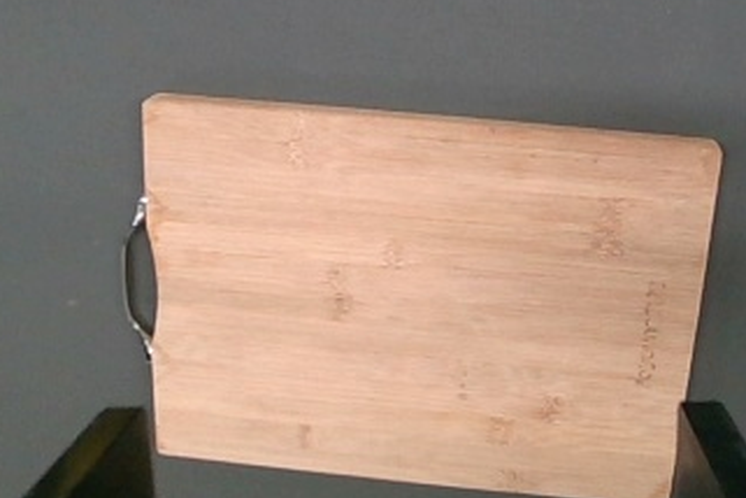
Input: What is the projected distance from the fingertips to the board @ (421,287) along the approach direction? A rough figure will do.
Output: 37 centimetres
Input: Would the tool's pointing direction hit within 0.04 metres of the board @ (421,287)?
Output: no
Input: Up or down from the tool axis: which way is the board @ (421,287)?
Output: down
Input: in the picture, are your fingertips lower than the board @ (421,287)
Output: yes
